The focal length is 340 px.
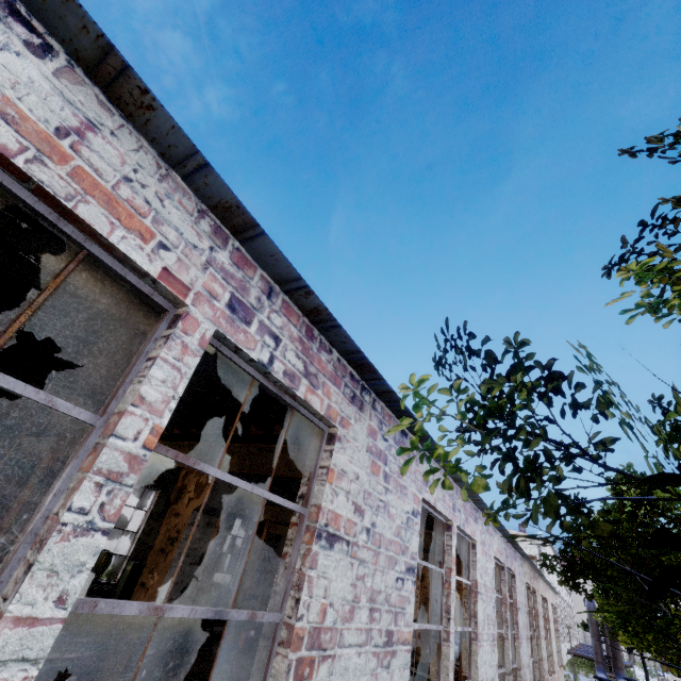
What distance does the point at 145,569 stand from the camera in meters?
5.03

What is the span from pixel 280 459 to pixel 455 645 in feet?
121

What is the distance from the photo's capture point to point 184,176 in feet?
7.43

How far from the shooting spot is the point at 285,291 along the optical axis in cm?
302

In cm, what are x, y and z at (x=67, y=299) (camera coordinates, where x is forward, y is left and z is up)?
(321, 257, 39)

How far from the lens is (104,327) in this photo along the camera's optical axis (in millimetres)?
3453

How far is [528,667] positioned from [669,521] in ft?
21.6

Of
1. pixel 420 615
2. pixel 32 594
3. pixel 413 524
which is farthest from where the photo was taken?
pixel 420 615

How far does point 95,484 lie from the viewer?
1.64 meters

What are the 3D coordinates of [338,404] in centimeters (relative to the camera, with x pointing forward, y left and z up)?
(357, 2, -68)

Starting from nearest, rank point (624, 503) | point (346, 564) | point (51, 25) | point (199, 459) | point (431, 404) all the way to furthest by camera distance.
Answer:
point (51, 25) < point (431, 404) < point (346, 564) < point (199, 459) < point (624, 503)

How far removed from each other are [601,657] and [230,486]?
104ft

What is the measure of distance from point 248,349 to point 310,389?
821 millimetres

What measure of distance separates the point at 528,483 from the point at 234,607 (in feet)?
54.9

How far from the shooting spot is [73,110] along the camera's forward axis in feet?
5.86

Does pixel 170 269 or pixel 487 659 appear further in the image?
pixel 487 659

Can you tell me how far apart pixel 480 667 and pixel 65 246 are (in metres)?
9.47

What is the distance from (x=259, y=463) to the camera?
17.2ft

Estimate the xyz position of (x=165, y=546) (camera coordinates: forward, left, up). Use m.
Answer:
(5.09, 2.62, -3.08)

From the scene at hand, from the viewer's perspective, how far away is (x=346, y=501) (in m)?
3.45

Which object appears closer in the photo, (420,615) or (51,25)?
(51,25)

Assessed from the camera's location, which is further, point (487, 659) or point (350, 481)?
point (487, 659)

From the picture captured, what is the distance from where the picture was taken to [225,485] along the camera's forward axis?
5.62 meters
